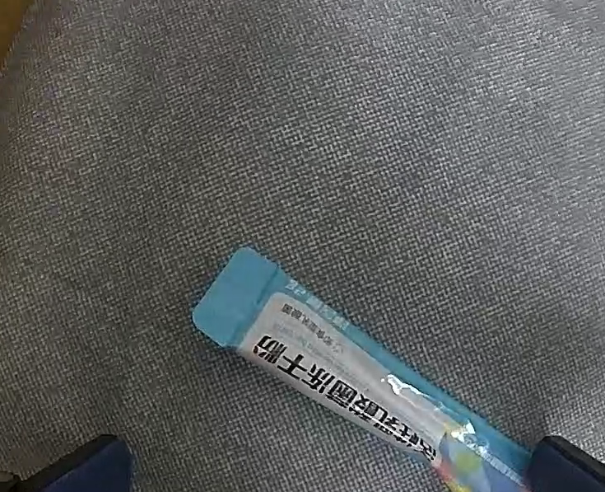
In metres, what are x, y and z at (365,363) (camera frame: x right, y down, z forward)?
(0.014, 0.027, 0.140)

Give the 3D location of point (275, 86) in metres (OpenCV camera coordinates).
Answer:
(-0.007, -0.040, 0.152)

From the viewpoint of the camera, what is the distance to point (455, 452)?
13.6 centimetres

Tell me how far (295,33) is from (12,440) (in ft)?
0.422

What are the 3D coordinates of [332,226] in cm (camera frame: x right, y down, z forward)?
(0.7, -0.5, 14.7)

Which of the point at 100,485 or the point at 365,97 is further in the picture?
the point at 365,97

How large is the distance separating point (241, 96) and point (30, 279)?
71 millimetres

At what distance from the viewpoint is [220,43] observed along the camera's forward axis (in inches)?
6.03

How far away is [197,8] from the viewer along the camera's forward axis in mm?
154

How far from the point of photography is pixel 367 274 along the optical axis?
14.6cm

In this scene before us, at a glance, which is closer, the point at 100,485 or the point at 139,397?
the point at 100,485

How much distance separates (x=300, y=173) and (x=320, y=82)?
0.024 meters

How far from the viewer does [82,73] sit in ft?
0.499

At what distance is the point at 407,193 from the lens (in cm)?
14.9

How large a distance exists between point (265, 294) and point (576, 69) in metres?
0.104

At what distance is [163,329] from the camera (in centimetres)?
14.5

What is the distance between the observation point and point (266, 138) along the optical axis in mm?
150

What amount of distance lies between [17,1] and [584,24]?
0.158 meters

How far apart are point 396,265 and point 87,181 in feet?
0.263

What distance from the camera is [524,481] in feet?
0.442

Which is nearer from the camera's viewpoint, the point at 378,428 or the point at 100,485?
the point at 100,485
